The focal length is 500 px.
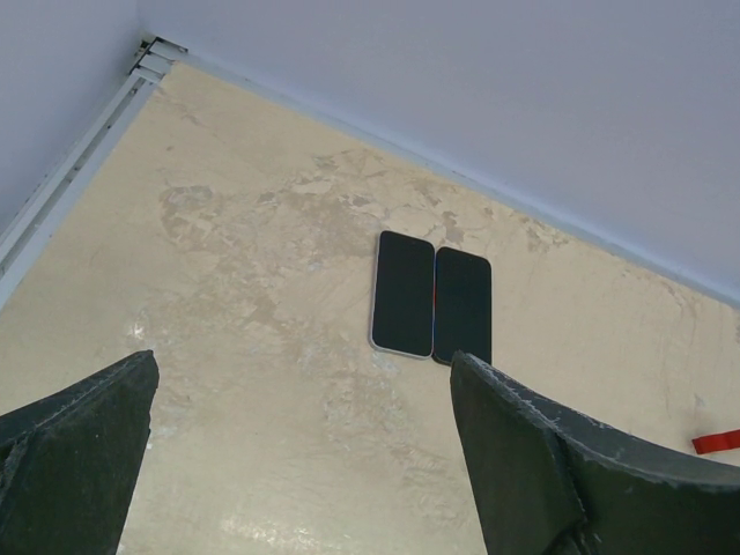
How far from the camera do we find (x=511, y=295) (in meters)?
0.619

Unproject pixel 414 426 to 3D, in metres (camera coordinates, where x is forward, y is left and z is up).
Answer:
(0.493, -0.043, -0.146)

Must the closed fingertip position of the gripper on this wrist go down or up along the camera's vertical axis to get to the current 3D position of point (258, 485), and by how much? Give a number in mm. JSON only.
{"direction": "down", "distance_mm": 151}

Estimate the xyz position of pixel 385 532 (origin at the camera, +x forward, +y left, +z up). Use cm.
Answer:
(43.6, -1.3, -22.5)

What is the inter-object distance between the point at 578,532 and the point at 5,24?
49.8 cm

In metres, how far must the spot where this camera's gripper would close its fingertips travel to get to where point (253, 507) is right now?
0.317

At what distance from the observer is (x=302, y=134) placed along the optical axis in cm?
61.5

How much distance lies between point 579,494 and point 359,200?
0.540m

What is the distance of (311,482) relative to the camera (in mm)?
431

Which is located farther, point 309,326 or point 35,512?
point 309,326

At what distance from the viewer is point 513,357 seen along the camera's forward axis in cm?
57.6

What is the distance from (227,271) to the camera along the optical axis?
1.619ft

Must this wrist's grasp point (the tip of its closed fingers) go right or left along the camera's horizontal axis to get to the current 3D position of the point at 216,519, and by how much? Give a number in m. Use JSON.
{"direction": "left", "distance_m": 0.105}

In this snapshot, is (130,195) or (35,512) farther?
(130,195)

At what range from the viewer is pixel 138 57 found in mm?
606

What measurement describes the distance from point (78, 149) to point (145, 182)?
0.282 feet

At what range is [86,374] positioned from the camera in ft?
1.321

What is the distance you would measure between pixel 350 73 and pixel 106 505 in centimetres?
58.1

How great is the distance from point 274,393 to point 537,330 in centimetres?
32.9

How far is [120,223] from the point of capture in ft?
1.558

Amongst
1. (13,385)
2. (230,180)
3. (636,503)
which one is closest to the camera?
(636,503)

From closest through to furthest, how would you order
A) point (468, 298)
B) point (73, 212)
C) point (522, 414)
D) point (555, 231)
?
1. point (522, 414)
2. point (73, 212)
3. point (468, 298)
4. point (555, 231)

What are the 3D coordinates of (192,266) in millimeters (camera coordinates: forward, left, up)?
(482, 177, 11)

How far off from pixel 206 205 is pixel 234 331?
14.6 centimetres

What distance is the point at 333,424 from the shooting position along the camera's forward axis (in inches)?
18.22

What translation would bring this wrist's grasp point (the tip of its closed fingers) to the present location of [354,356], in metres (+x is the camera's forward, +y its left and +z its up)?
(0.356, -0.003, -0.055)

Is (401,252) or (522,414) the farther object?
(401,252)
